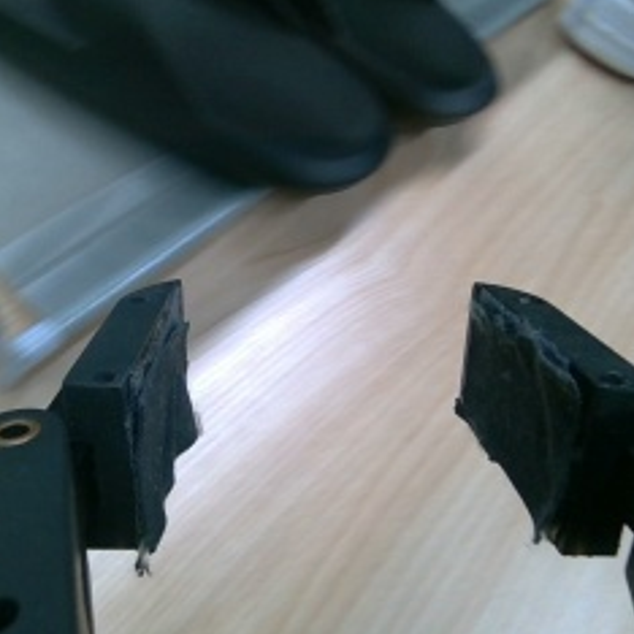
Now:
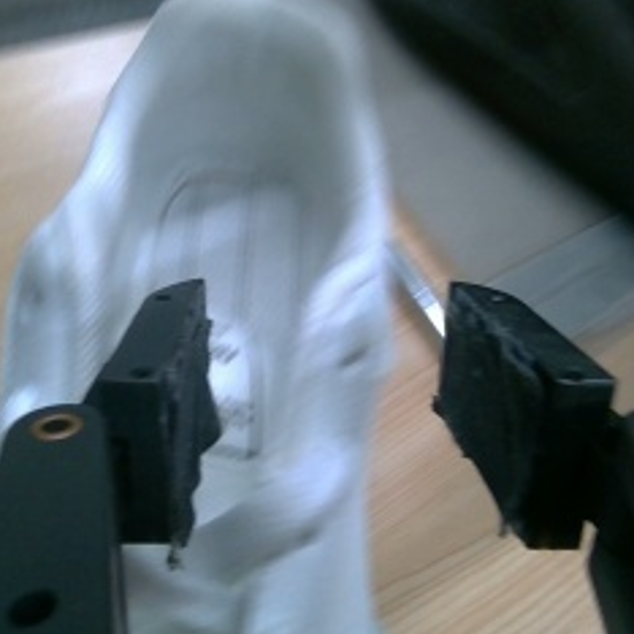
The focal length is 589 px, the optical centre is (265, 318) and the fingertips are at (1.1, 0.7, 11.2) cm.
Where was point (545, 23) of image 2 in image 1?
out of view
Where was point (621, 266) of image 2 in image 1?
[169, 204]
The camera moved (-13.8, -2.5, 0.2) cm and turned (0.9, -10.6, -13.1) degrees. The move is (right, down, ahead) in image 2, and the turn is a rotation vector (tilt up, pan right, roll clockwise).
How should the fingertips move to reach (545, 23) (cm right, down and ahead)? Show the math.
Same point in image 1: out of view, so can't triangulate
Depth by eye ≈ 26.4 cm
Right of the camera ≈ 12.7 cm
Down from the camera ≈ -13.4 cm
Offset = (right, down, depth) - fingertips = (12.7, -13.4, 26.4) - (1.1, 0.7, 11.2) = (11.6, -14.1, 15.2) cm
Between the fingers? no
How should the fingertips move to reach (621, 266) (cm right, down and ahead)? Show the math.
Same point in image 1: (169, 204)
Lens distortion: small
Corrected for the turn = (169, 204) rotated by (-0.9, 10.6, 13.1) degrees = (305, 208)
Parallax in x = 305 - 621 = -316 px
Pixels from centre = 305 - 265 = 40 px
Depth = (focal length * move right - pixels from centre * move ahead) / parallax = (589 * (-13.8) - 40 * 0.2) / (-316) = (-8128.2 - 8) / (-316) = -8136.2 / (-316) = 25.7 cm
Right of the camera ≈ 15.7 cm
Down from the camera ≈ -2.3 cm
Offset = (right, down, depth) - fingertips = (15.7, -2.3, 25.7) - (1.1, 0.7, 11.2) = (14.6, -3.0, 14.5) cm
Between the fingers? no
